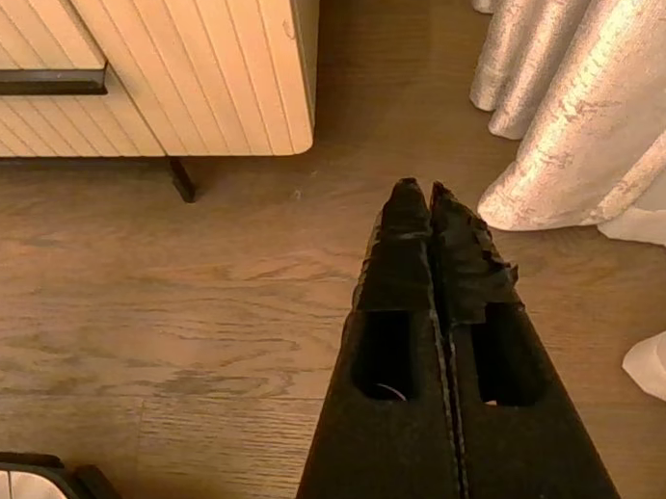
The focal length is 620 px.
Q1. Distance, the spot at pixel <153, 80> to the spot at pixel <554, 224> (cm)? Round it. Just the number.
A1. 38

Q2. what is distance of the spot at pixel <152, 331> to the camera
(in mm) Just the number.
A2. 577

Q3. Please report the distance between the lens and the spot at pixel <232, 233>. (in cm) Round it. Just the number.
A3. 61

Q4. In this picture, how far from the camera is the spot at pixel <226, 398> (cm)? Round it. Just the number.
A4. 55

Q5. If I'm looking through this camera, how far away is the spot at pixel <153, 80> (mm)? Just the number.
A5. 456

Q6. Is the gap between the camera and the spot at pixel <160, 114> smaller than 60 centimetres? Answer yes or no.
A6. yes

